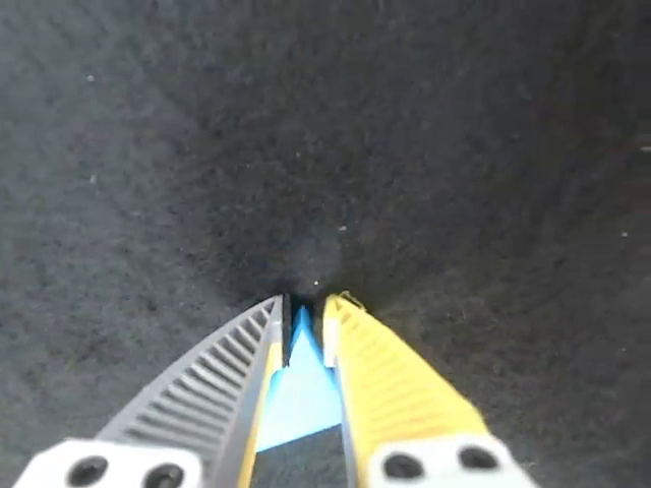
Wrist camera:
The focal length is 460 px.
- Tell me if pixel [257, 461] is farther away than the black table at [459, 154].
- Yep
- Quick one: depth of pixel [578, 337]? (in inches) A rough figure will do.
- 4in
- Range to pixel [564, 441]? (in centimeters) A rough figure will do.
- 13cm
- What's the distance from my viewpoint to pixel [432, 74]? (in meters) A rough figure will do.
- 0.08m
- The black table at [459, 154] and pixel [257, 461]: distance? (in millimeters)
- 98mm
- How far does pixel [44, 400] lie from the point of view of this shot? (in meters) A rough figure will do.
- 0.12m
